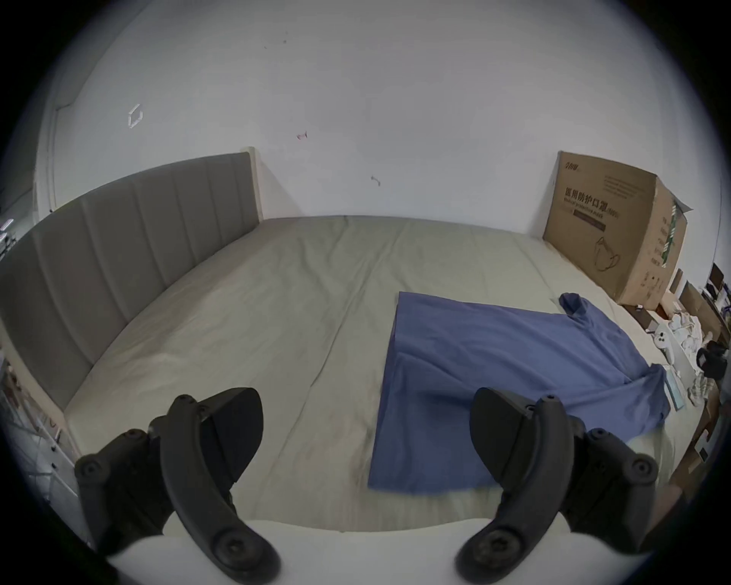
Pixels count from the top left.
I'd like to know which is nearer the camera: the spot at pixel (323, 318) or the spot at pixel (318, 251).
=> the spot at pixel (323, 318)
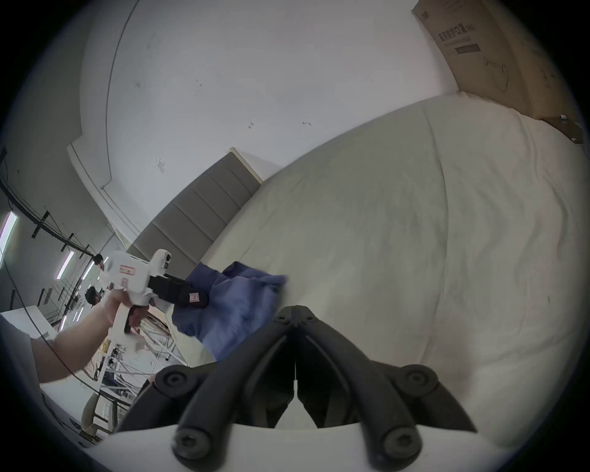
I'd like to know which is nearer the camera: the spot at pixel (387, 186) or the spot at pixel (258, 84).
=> the spot at pixel (387, 186)
